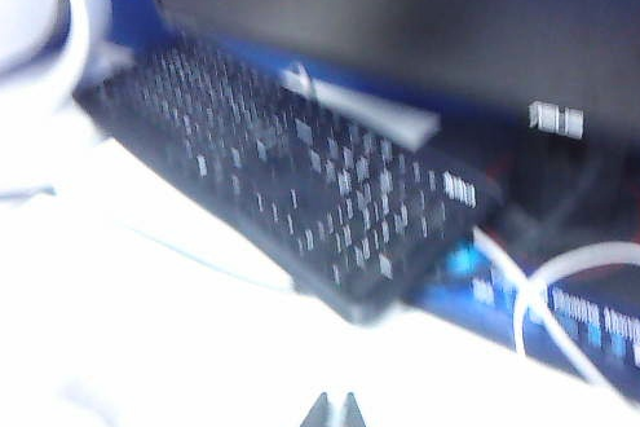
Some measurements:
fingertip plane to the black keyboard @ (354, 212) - 0.287 metres.
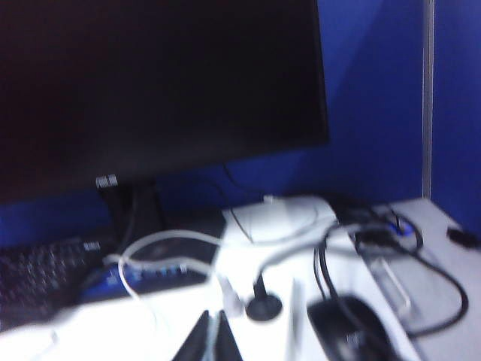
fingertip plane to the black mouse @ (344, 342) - 0.125 metres.
